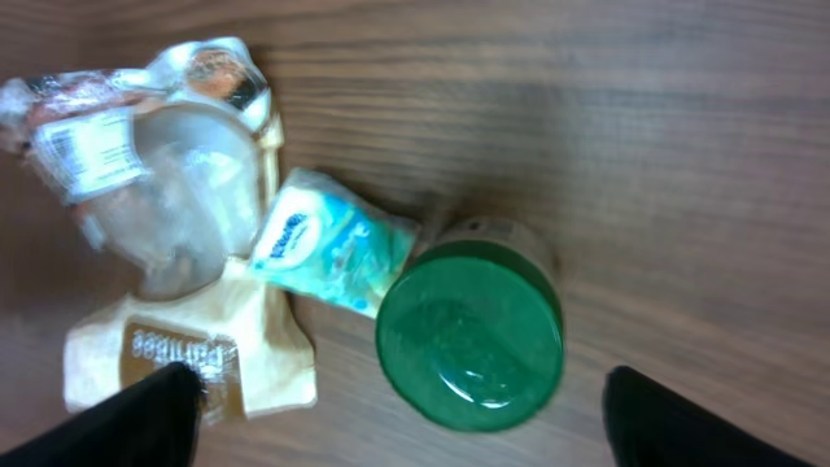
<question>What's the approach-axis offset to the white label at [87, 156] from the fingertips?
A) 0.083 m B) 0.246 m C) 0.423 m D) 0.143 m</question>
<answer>D</answer>
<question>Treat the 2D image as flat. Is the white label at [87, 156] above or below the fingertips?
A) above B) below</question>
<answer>A</answer>
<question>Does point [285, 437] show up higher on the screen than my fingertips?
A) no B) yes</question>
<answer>A</answer>
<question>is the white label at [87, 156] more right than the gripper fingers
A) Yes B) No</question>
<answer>B</answer>
